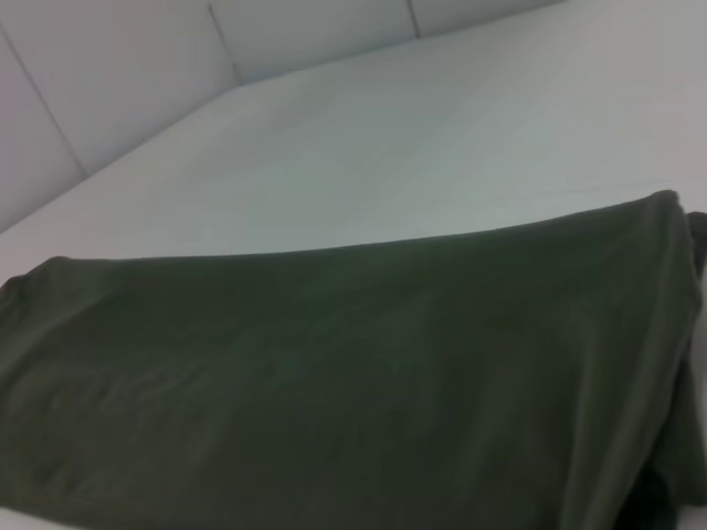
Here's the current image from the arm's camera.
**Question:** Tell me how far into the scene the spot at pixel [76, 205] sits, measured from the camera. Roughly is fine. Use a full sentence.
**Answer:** The spot at pixel [76, 205] lies at roughly 87 cm from the camera.

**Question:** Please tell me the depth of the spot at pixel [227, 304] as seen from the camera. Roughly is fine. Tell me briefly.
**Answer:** The depth of the spot at pixel [227, 304] is 45 cm.

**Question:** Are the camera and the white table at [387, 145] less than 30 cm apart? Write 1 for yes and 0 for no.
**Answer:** 0

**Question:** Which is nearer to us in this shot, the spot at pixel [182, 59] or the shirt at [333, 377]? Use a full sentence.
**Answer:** Of the two, the spot at pixel [182, 59] and the shirt at [333, 377], the one nearest the camera is the shirt at [333, 377].

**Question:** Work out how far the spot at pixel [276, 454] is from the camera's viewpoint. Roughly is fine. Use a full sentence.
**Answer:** From where the picture was taken, the spot at pixel [276, 454] is about 30 cm away.

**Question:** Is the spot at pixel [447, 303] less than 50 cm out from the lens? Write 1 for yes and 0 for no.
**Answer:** 1

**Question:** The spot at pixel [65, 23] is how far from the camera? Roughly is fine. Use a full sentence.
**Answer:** Relative to the camera, the spot at pixel [65, 23] sits at a depth of 98 cm.

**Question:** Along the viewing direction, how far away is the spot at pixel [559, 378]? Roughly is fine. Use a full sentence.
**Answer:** The distance from the camera to the spot at pixel [559, 378] is 28 cm.

